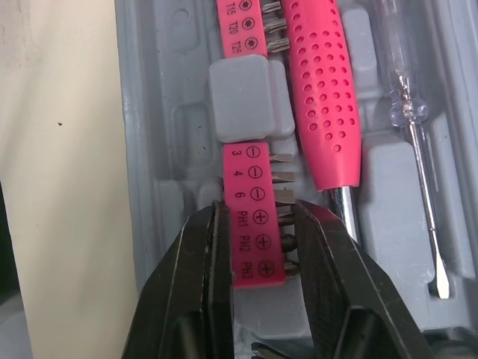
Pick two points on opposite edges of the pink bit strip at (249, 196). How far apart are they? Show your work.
Actual span ≈ 4.6 cm
Edge pixels: (243, 143), (260, 286)
Span in the image = √((260 - 243)² + (286 - 143)²) = 144 px
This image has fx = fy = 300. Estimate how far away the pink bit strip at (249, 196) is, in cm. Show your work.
Depth = focal length · actual span / span in the image = 300 · 4.6 / 144 = 9.6 cm
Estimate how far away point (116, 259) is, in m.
0.125
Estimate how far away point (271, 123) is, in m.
0.098
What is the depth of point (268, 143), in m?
0.104
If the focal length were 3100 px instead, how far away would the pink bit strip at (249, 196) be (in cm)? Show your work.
Depth = focal length · actual span / span in the image = 3100 · 4.6 / 144 = 99.0 cm
